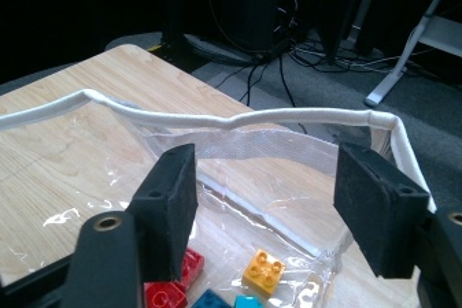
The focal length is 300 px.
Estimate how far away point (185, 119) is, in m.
0.170
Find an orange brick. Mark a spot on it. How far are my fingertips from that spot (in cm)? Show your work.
Where the fingertips would meet: at (265, 161), depth: about 11.2 cm
Orange brick: at (263, 270), depth: about 28.3 cm
Ahead = object depth - fingertip depth = 28.3 - 11.2 = 17.1 cm
Right of the fingertips: about 1.2 cm
Down from the fingertips: about 11.4 cm
Straight-line distance = sqrt(ahead^2 + right^2 + down^2) = sqrt(17.1^2 + 1.2^2 + 11.4^2) = 20.6 cm
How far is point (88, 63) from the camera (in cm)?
51.3
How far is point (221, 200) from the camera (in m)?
0.350
